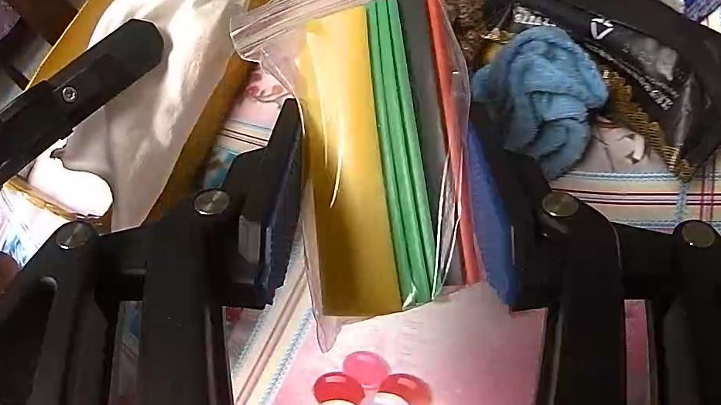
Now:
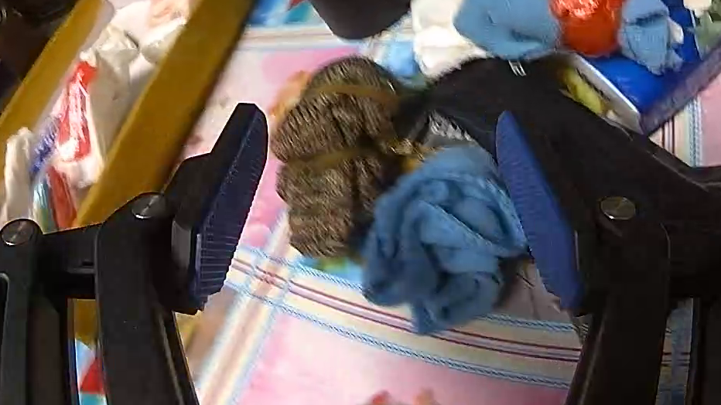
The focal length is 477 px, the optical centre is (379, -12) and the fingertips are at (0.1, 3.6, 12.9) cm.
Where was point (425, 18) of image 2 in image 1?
out of view
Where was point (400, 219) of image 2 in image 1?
[508, 70]
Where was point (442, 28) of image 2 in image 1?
out of view
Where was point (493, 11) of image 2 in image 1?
out of view
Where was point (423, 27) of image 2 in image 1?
out of view
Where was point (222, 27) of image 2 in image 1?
out of view
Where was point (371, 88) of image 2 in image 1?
out of view
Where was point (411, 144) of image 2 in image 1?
[499, 31]
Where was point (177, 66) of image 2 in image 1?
out of view
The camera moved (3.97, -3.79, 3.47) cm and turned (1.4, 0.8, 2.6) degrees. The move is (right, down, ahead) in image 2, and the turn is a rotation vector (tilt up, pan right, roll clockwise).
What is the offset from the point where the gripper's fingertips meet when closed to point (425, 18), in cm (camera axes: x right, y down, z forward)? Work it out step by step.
Match in image 1: out of view, so can't triangulate
Depth by eye: about 22.6 cm
Right of the camera = (x - centre x) * depth / focal length = (425 - 379) * 22.6 / 477 = 2.2 cm
Down from the camera = (y - centre y) * depth / focal length = (18 - (-12)) * 22.6 / 477 = 1.4 cm
Offset = (right, down, depth) - fingertips = (2.2, 1.4, 22.6) - (0.1, 3.6, 12.9) = (2.1, -2.2, 9.7) cm
Would closing now pinch that exact spot? no
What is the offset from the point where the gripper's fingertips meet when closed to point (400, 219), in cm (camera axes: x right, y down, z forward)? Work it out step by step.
Match in image 1: (508, 70)
Lens distortion: too large to triangulate
Depth by eye: about 13.4 cm
Right of the camera: about 0.7 cm
Down from the camera: about 7.1 cm
Offset = (right, down, depth) - fingertips = (0.7, 7.1, 13.4) - (0.1, 3.6, 12.9) = (0.6, 3.5, 0.5) cm
Would closing now pinch that exact spot? no
